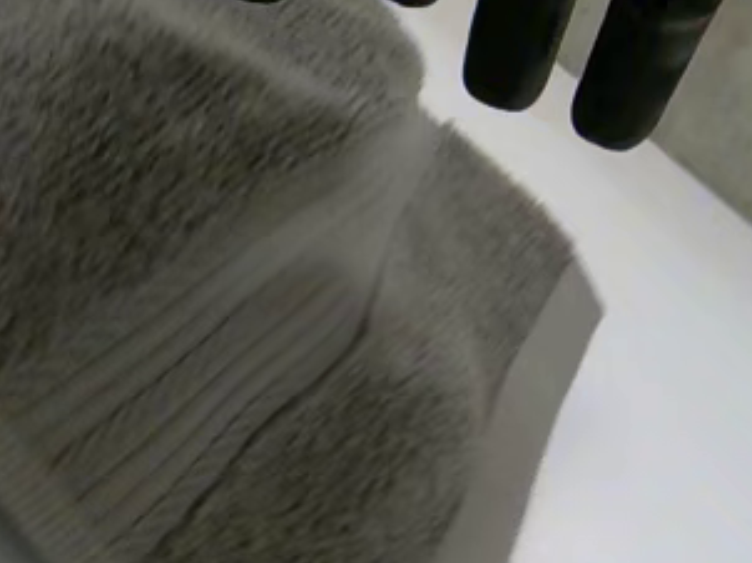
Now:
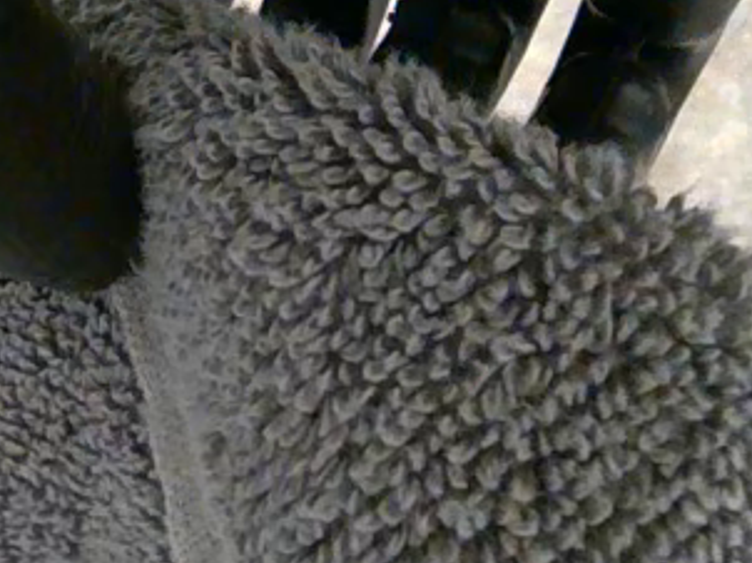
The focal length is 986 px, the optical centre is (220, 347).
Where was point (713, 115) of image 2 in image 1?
out of view
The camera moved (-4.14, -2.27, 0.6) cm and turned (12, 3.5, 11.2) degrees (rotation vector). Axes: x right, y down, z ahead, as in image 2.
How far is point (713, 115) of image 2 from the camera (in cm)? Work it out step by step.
Match in image 1: out of view, so can't triangulate
Depth ≈ 64.3 cm
